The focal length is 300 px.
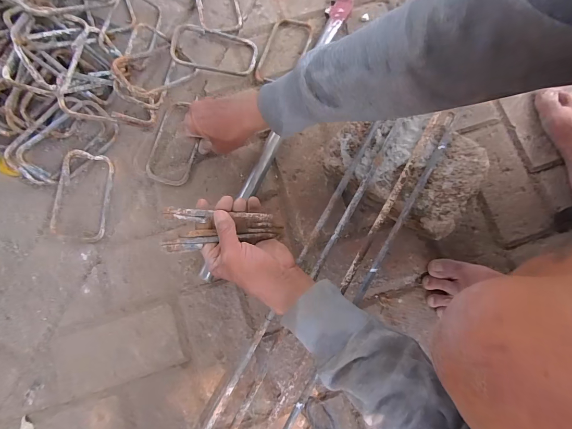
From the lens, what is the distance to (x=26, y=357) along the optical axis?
0.457 meters

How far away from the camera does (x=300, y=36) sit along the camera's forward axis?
1.858ft

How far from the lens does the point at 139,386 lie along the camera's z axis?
0.451 m

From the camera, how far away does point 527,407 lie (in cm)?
12.5

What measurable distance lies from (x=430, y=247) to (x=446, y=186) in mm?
112

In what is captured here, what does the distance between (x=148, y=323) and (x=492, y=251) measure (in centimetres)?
55.9

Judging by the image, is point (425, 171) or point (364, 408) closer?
point (364, 408)

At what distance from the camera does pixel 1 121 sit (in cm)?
46.7

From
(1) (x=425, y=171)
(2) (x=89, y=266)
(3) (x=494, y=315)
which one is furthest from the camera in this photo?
(2) (x=89, y=266)

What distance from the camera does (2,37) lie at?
0.444m

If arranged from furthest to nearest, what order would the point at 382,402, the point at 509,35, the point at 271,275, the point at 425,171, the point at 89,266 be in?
the point at 89,266 → the point at 425,171 → the point at 271,275 → the point at 382,402 → the point at 509,35

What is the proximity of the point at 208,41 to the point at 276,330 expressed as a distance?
20.88 inches

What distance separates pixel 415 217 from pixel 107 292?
1.590 feet

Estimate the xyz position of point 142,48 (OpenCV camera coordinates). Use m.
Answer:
(-0.267, -0.310, 0.563)

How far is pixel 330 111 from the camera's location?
1.160 feet

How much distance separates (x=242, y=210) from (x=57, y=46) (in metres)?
0.394

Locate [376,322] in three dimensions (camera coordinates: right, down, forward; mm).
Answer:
(103, 123, 344)

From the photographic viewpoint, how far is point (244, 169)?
0.522m

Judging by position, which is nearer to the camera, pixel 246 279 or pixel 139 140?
pixel 246 279

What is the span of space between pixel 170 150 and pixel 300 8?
1.208 ft

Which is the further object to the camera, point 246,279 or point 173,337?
point 173,337

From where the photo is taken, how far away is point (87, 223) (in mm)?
497

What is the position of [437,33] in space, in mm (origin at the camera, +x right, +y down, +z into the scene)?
(127, -152, 253)
